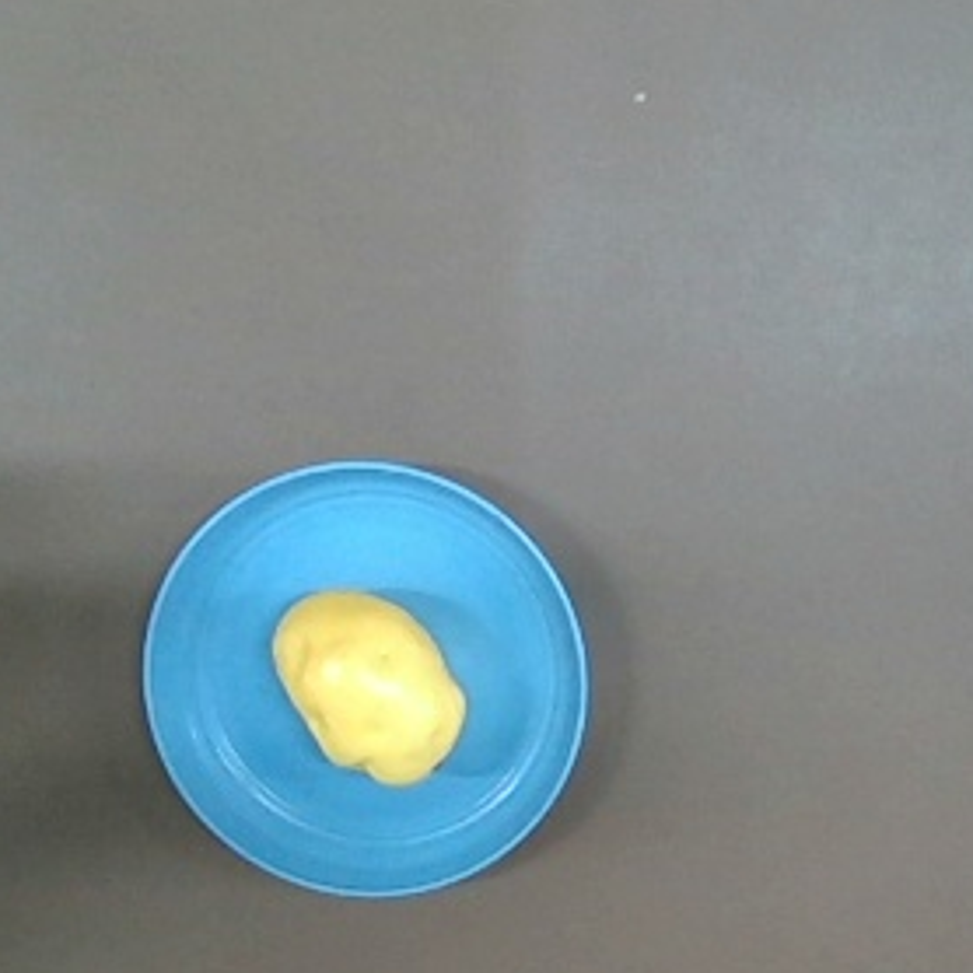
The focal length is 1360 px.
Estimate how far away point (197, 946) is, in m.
0.65
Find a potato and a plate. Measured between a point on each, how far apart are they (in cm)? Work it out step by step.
Potato: pixel (369, 680), depth ~ 57.0 cm
Plate: pixel (530, 792), depth ~ 61.7 cm
Offset across the image ~ 8.2 cm
Depth offset = 61.7 - 57.0 = 4.7 cm
Total distance = sqrt(offset across the image**2 + depth offset**2) = sqrt(8.2**2 + 4.7**2) = 9.5 cm
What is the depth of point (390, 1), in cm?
57.6
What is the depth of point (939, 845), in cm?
63.7
